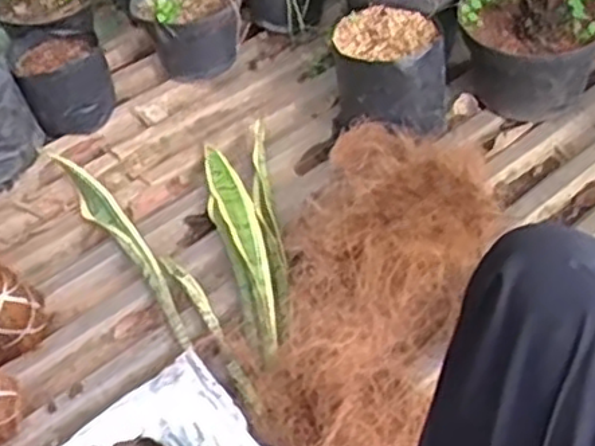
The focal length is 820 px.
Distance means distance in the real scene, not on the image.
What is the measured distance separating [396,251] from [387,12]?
1.232 feet

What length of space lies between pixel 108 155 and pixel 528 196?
60.3 centimetres

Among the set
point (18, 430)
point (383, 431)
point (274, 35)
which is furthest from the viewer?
point (274, 35)

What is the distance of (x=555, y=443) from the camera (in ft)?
1.396

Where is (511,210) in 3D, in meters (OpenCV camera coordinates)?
(0.268, -0.016, 1.011)

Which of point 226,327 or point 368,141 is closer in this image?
point 226,327

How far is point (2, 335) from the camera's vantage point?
94.7 cm

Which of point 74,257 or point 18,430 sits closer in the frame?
point 18,430

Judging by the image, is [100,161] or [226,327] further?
[100,161]

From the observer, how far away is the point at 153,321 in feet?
3.261

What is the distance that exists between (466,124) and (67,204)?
578 mm

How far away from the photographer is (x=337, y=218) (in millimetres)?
962

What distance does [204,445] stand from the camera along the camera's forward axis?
813 mm

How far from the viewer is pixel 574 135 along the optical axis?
1135 millimetres

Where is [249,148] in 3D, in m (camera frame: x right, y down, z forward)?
(-0.068, -0.107, 1.178)

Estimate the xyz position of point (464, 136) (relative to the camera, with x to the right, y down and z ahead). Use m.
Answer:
(0.235, -0.122, 1.141)

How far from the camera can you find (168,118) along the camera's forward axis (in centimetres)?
126.1

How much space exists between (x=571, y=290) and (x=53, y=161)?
3.007ft

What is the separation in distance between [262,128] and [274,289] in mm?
281

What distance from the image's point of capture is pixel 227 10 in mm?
1226

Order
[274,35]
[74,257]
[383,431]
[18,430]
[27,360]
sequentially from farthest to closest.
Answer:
[274,35] → [74,257] → [27,360] → [18,430] → [383,431]

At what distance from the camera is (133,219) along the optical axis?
3.696 ft

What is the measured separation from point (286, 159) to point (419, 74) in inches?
8.91
